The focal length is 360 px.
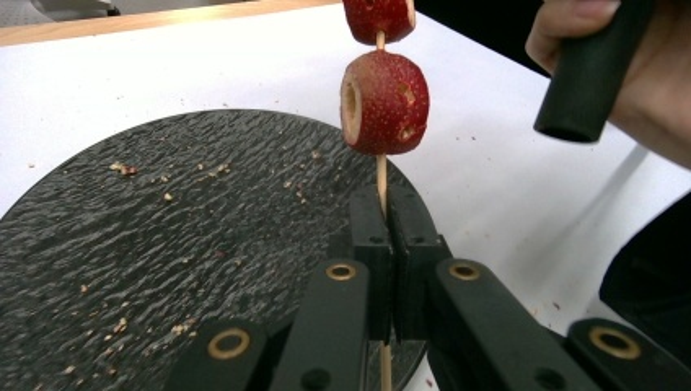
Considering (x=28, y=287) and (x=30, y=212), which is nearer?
(x=28, y=287)

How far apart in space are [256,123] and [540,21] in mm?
174

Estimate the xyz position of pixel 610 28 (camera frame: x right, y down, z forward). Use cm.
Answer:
(9.4, -5.9, 12.5)

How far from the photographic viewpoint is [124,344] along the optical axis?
0.14 m

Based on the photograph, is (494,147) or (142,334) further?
(494,147)

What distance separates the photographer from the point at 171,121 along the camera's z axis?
0.23m

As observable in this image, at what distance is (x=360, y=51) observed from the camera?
392 millimetres

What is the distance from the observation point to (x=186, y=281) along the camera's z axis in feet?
0.55

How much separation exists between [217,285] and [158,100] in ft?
0.60

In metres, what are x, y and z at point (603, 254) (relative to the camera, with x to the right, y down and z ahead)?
(0.167, 0.038, 0.228)

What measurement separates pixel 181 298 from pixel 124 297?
0.078ft

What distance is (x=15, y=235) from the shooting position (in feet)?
0.52

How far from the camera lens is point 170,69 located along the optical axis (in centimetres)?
31.3

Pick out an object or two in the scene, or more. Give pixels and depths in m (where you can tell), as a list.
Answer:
- dark round plate (163, 245): 0.179 m
- thin wooden skewer (380, 175)

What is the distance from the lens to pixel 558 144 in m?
0.31

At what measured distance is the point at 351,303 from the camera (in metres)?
0.06

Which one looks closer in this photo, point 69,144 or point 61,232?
point 61,232

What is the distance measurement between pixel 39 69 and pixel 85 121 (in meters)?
0.09
